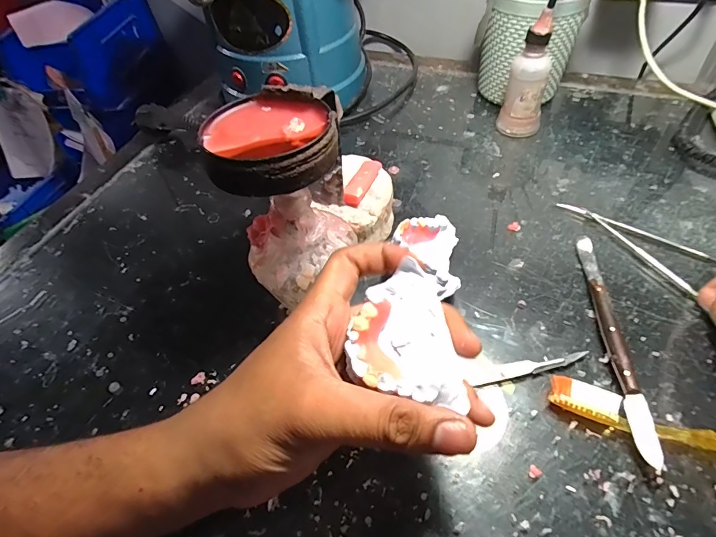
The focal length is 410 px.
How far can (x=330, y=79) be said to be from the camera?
444 millimetres

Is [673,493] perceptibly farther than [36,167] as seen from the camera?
No

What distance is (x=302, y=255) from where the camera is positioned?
0.260 m

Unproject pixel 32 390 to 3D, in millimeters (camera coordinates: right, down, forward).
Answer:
(-224, 84, 279)

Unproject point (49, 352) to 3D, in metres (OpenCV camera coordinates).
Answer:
(-0.227, 0.062, 0.299)

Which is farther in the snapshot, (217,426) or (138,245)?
(138,245)

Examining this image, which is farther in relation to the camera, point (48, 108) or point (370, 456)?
point (48, 108)

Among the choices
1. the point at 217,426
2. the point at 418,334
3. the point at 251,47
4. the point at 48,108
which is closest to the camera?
the point at 217,426

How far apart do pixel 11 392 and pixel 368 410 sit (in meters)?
0.273

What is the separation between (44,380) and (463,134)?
428 mm

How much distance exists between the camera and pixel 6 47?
0.534 m

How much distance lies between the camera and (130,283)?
1.095 ft

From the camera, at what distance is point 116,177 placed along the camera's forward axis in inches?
16.85

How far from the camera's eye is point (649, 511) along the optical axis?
8.46 inches

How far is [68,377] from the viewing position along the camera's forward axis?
283mm

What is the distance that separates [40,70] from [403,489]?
2.391 feet

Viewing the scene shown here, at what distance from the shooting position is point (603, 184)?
1.229 feet

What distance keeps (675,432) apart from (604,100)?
381 millimetres

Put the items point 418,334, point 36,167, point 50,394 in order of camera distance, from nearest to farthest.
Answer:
point 418,334 < point 50,394 < point 36,167

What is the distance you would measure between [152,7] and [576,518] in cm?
83.5

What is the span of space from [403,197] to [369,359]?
0.232 meters

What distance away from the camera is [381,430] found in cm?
15.5

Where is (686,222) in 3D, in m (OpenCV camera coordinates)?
(0.275, -0.039, 0.340)
